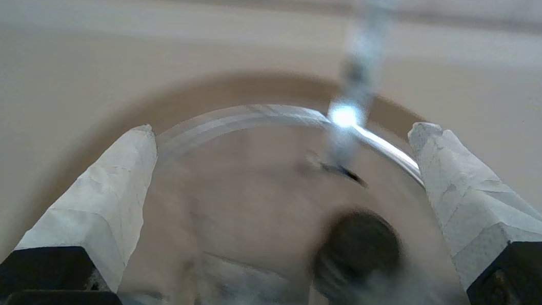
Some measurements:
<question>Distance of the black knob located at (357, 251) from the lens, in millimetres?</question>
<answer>173</answer>
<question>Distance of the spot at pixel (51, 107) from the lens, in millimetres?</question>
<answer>228</answer>
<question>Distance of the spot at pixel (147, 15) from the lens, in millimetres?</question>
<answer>271</answer>
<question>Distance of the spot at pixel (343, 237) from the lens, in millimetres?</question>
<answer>177</answer>
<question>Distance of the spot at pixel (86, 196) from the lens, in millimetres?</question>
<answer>86</answer>
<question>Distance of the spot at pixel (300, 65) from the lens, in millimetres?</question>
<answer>280</answer>
